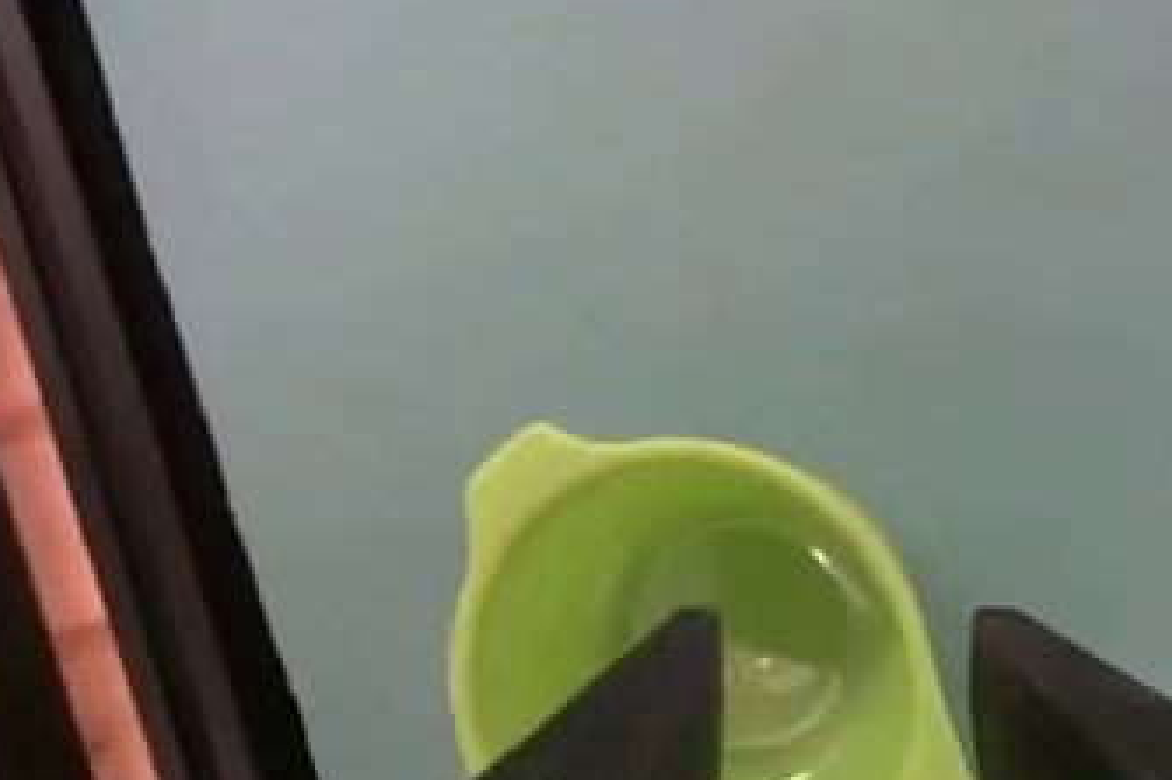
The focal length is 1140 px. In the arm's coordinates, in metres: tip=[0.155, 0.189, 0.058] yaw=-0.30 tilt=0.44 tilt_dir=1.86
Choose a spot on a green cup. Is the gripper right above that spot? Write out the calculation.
Green cup: at (809, 645)
Spot straight below the gripper: (914, 595)
Gap right in the picture ≈ -0.015 m
Gap up in the picture ≈ -0.008 m
Picture right, in the arm's axes = (cos(yaw), sin(yaw)) = (cos(-0.30), sin(-0.30)) = (0.955, -0.296)
Picture up, in the arm's axes = (-sin(yaw), cos(yaw)) = (0.296, 0.955)
Move = gap right * picture right + gap up * picture up = -0.015 * (0.955, -0.296) + (-0.008) * (0.296, 0.955) = (-0.017, -0.003) m
Target = tip + move = (0.155, 0.189) + (-0.017, -0.003) = (0.138, 0.186) m
Distance to move = sqrt((-0.017)^2 + (-0.003)^2) = 0.017 m
Lined up (within 0.02 m)? 0.017 < 0.02, so yes
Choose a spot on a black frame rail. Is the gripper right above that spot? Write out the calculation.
Black frame rail: at (99, 369)
Spot straight below the gripper: (914, 595)
Gap right in the picture ≈ -0.142 m
Gap up in the picture ≈ 0.038 m
Picture right, in the arm's axes = (cos(yaw), sin(yaw)) = (cos(-0.30), sin(-0.30)) = (0.955, -0.296)
Picture up, in the arm's axes = (-sin(yaw), cos(yaw)) = (0.296, 0.955)
Move = gap right * picture right + gap up * picture up = -0.142 * (0.955, -0.296) + 0.038 * (0.296, 0.955) = (-0.124, 0.078) m
Target = tip + move = (0.155, 0.189) + (-0.124, 0.078) = (0.031, 0.267) m
Distance to move = sqrt((-0.124)^2 + 0.078^2) = 0.146 m
Lined up (within 0.02 m)? 0.146 >= 0.02, so no
